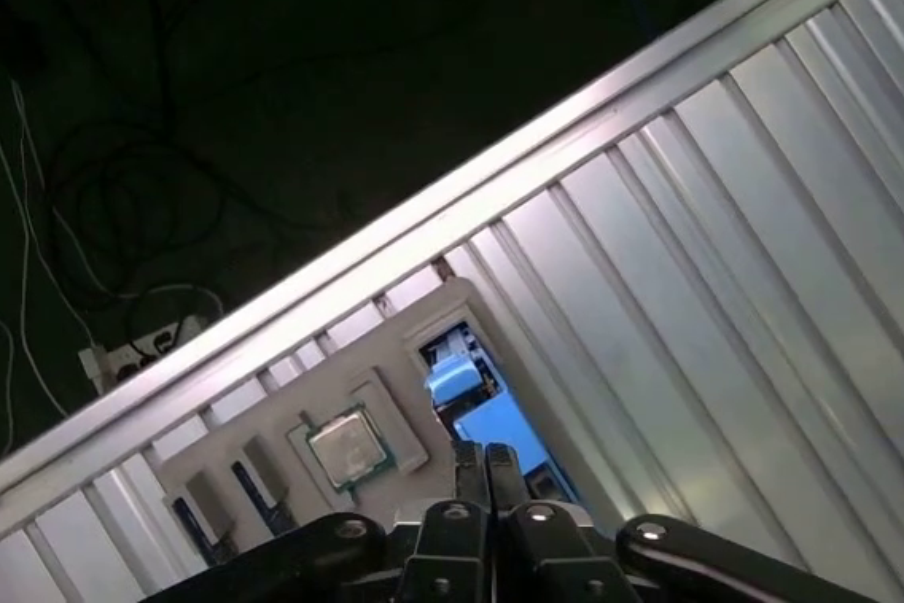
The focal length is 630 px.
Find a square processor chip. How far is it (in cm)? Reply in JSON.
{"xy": [350, 447], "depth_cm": 33.9}
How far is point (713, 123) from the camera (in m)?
0.367
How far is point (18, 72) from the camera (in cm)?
120.7
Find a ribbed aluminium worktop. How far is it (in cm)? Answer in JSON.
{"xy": [761, 253], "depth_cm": 36.5}
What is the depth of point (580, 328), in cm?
36.2
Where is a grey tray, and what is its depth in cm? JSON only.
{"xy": [397, 382], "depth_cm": 35.1}
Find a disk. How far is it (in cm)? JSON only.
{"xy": [459, 385], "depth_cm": 19.9}
